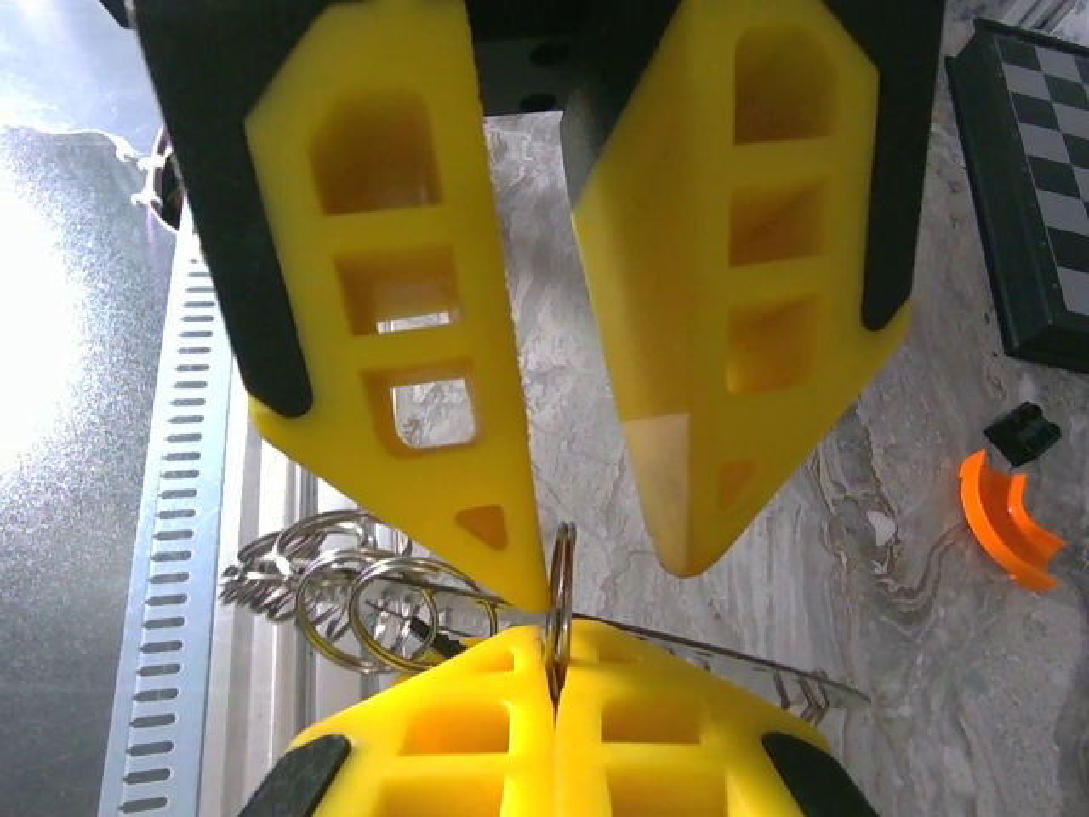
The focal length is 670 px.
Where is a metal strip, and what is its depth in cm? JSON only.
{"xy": [157, 727], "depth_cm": 30.0}
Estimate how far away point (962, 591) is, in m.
0.397
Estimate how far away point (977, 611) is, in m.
0.393
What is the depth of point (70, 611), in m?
0.315
